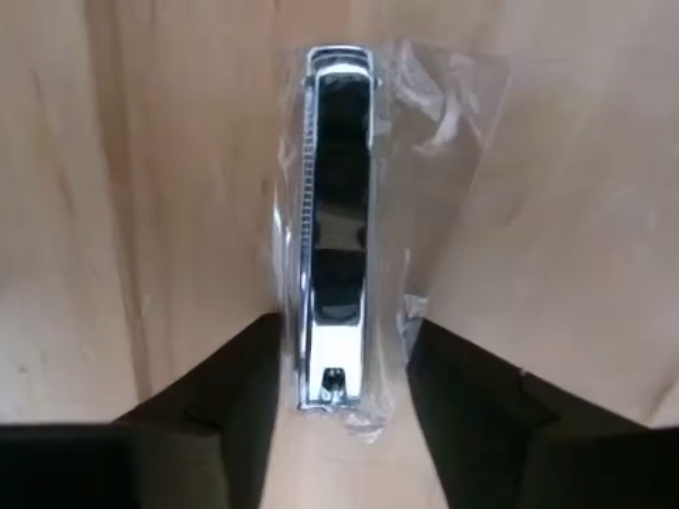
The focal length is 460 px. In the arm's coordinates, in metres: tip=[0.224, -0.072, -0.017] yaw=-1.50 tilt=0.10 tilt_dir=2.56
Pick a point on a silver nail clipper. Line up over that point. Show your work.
Silver nail clipper: at (333, 255)
Spot straight below the gripper: (346, 339)
Offset right in the picture ≈ -0.003 m
Offset up in the picture ≈ 0.026 m
Picture right, in the arm's axes = (cos(yaw), sin(yaw)) = (cos(-1.50), sin(-1.50)) = (0.071, -0.997)
Picture up, in the arm's axes = (-sin(yaw), cos(yaw)) = (0.997, 0.071)
Move = offset right × picture right + offset up × picture up = -0.003 × (0.071, -0.997) + 0.026 × (0.997, 0.071) = (0.026, 0.005) m
Target = tip + move = (0.224, -0.072) + (0.026, 0.005) = (0.250, -0.067) m
Length of the move = √(0.026² + 0.005²) = 0.026 m
Lined up before the move (within 0.02 m)? 0.026 ≥ 0.02, so no
